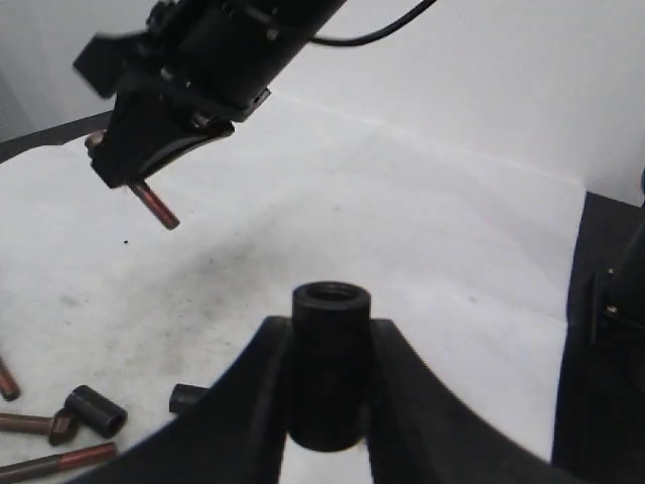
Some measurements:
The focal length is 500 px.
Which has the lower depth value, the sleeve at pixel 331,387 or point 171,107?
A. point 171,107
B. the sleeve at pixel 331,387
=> B
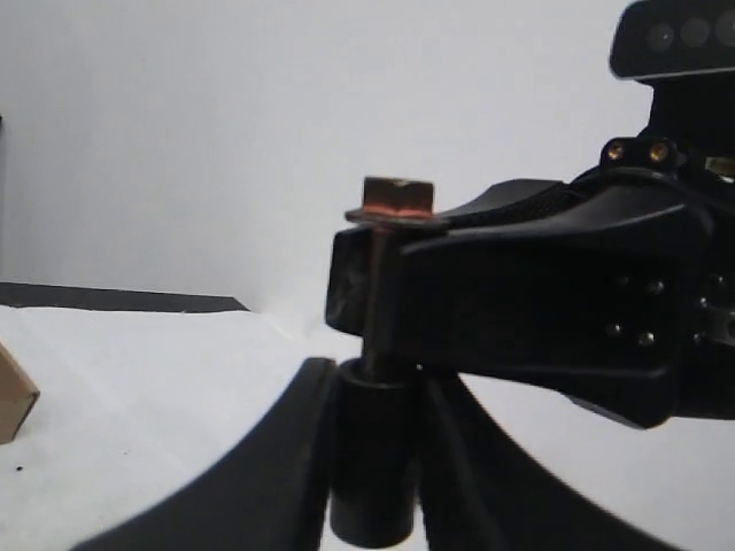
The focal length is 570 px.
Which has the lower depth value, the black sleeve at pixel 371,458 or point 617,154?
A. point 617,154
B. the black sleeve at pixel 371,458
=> B
